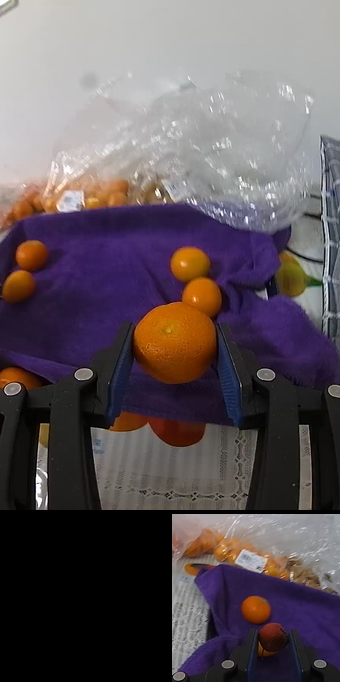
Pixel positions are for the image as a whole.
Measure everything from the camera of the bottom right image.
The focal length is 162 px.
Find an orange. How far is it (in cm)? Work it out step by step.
Pixel: (255, 609)
Edge pixels: (240, 610), (271, 610)
Span in the image = 271 - 240 = 31 px
True span ≈ 4.1 cm
Distance from the camera = focal length * true span / span in the image = 162 * 4.1 / 31 = 21.4 cm
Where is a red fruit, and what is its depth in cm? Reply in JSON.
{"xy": [273, 637], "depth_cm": 11.1}
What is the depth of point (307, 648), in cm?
9.5
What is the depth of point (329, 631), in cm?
27.9
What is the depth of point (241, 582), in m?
0.26
